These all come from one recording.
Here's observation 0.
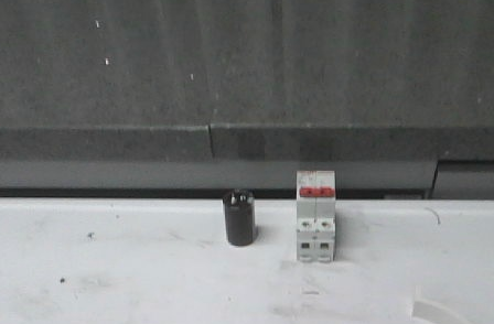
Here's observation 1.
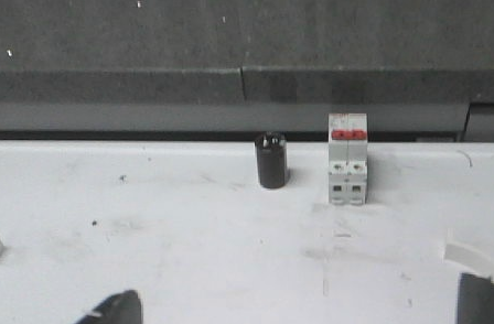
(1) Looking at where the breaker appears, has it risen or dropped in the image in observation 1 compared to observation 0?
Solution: Risen.
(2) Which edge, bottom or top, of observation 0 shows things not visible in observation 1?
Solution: Top.
